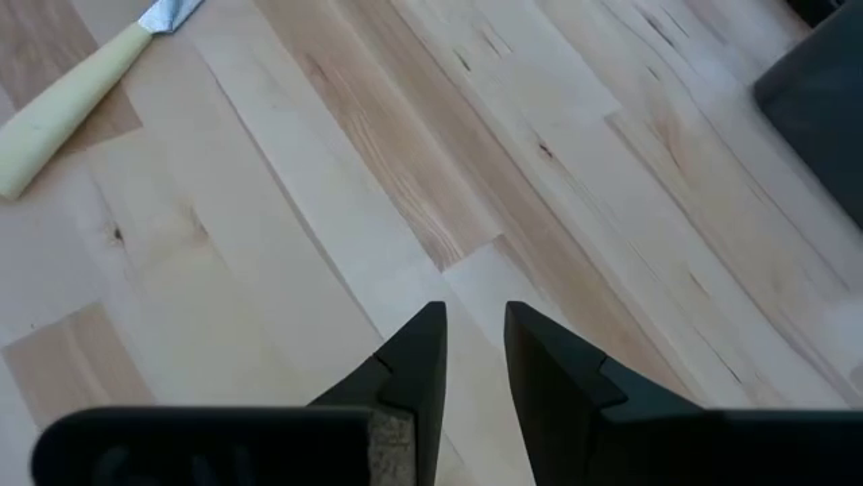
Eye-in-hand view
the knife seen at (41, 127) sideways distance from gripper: Left 8 inches.
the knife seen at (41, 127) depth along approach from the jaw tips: 5 inches.
